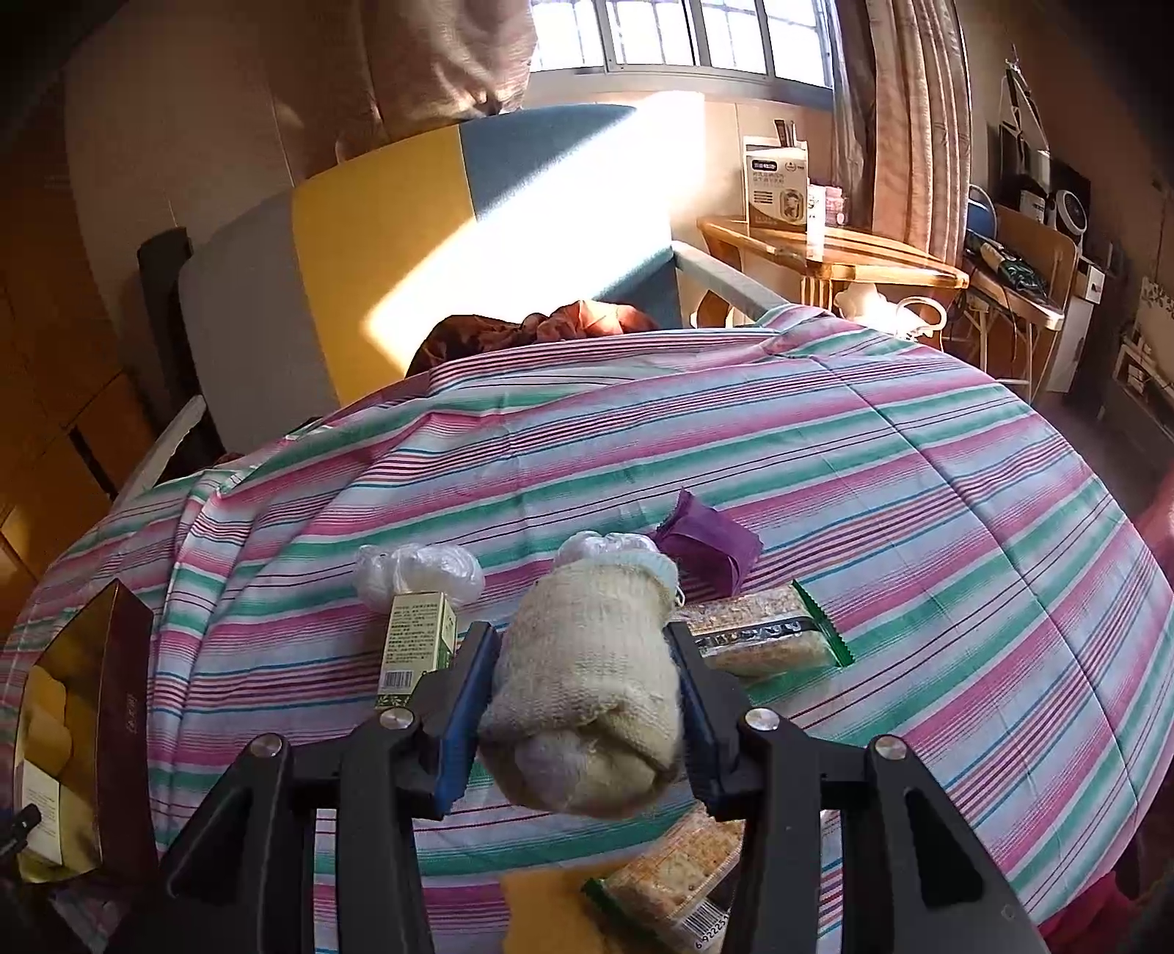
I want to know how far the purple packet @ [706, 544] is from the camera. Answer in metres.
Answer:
around 0.235 m
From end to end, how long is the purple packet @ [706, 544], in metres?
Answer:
around 0.056 m
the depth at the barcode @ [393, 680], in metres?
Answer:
around 0.196 m
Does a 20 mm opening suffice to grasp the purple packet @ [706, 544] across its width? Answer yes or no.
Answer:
no
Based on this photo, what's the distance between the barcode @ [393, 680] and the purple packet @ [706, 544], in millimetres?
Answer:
around 176 mm
